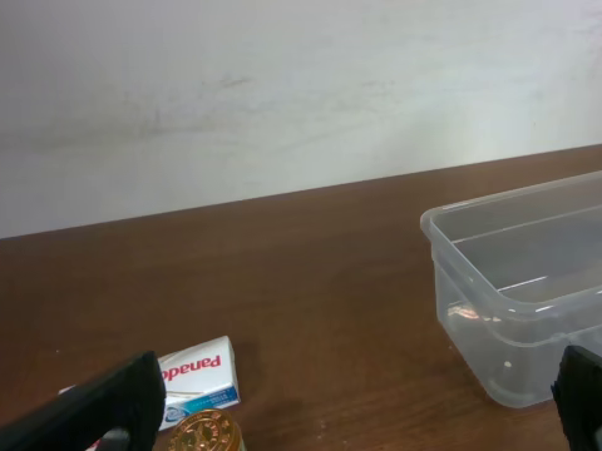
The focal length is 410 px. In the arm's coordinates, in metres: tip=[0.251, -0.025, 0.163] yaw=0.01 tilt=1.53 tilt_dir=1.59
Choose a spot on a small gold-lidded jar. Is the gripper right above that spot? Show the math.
Small gold-lidded jar: at (207, 431)
Where the gripper would land: below the image
Error right in the image ≈ -0.094 m
Error up in the image ≈ 0.072 m
Image right, in the arm's axes = (cos(yaw), sin(yaw)) = (cos(0.01), sin(0.01)) = (1.000, 0.010)
Image up, in the arm's axes = (-sin(yaw), cos(yaw)) = (-0.010, 1.000)
Move = error right × image right + error up × image up = -0.094 × (1.000, 0.010) + 0.072 × (-0.010, 1.000) = (-0.095, 0.071) m
New position = tip + move = (0.251, -0.025) + (-0.095, 0.071) = (0.156, 0.046) m
Distance to move = √((-0.095)² + 0.071²) = 0.119 m
Lined up (within 0.02 m)? 0.119 ≥ 0.02, so no
